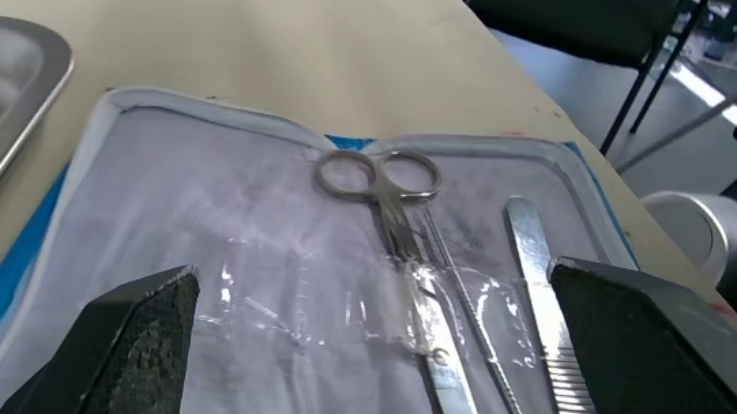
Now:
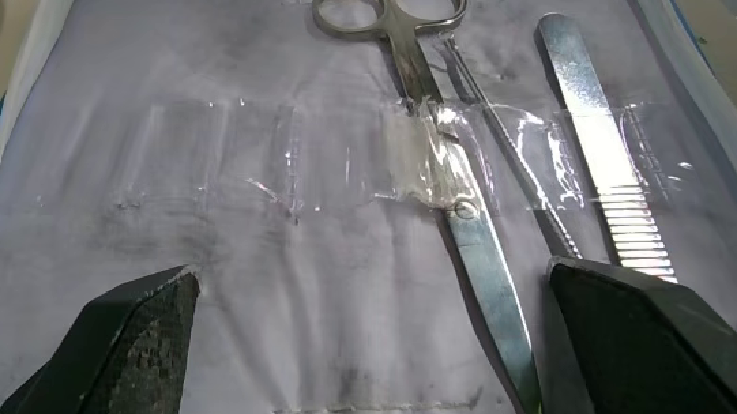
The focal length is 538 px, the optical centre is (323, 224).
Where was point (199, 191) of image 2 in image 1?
[220, 316]
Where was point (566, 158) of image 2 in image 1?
[521, 320]
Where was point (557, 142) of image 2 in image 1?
[515, 305]
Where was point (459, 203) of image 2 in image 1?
[436, 351]
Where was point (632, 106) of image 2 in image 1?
hidden
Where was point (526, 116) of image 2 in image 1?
[490, 281]
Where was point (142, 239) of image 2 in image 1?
hidden
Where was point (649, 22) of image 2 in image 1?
[585, 212]
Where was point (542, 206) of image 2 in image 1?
[500, 359]
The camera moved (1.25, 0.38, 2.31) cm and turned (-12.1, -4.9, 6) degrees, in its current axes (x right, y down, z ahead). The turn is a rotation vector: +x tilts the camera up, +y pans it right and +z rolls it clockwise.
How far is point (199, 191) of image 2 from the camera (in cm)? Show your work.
Same point in image 1: (220, 316)
Lens distortion: small
Without the rotation = (220, 316) rotated by (12.1, 4.9, -6) degrees = (272, 209)
Shift in x = 272 - 199 = 73 px
Pixels from centre = 272 - 323 = -51 px
Depth = (focal length * move right - pixels from centre * move ahead) / shift = (538 * 1.25 - (-51) * 2.31) / 73 = (672.5 - (-117.81)) / 73 = 790.31 / 73 = 10.8 cm
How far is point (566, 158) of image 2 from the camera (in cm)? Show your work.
Same point in image 1: (521, 320)
Lens distortion: small
Without the rotation = (521, 320) rotated by (12.1, 4.9, -6) degrees = (576, 183)
Shift in y = 183 - 158 = 25 px
Pixels from centre = 183 - 224 = -41 px
Depth = (focal length * move down - pixels from centre * move ahead) / shift = (538 * 0.38 - (-41) * 2.31) / 25 = (204.44 - (-94.71)) / 25 = 299.15 / 25 = 12.0 cm
